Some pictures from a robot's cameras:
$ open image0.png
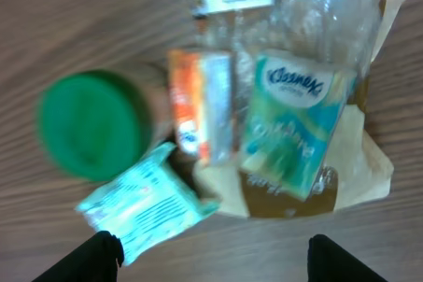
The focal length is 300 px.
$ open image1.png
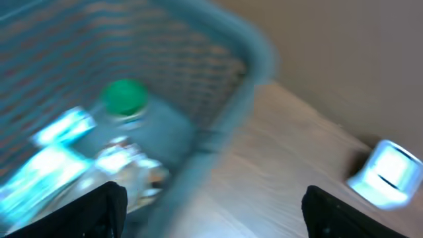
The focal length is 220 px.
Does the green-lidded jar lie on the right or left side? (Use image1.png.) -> left
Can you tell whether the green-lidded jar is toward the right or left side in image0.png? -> left
